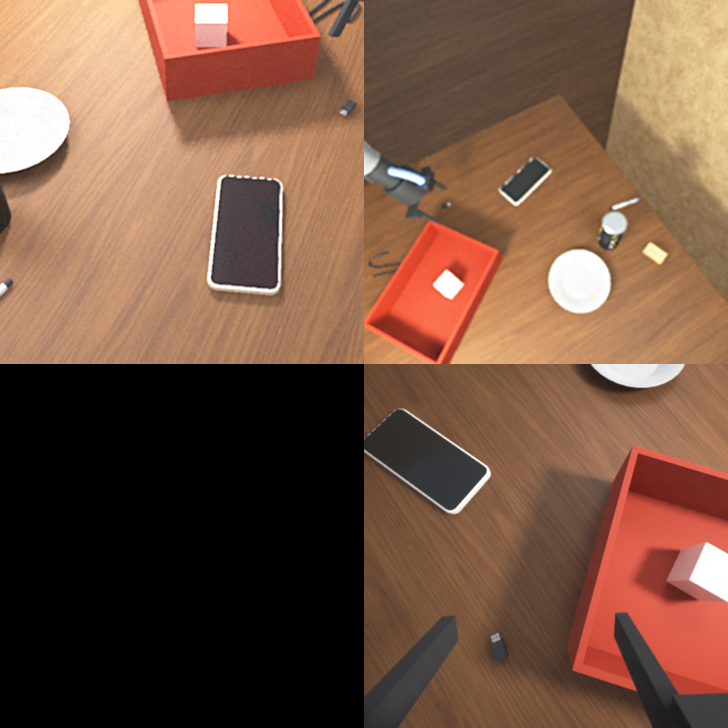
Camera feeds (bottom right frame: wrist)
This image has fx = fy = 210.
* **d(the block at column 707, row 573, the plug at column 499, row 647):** 21 cm
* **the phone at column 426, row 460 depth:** 25 cm
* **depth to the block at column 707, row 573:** 18 cm
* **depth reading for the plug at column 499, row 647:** 21 cm
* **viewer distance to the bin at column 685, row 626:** 21 cm
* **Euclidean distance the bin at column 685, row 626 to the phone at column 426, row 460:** 34 cm
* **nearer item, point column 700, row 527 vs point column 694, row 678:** Point column 694, row 678
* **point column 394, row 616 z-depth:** 23 cm
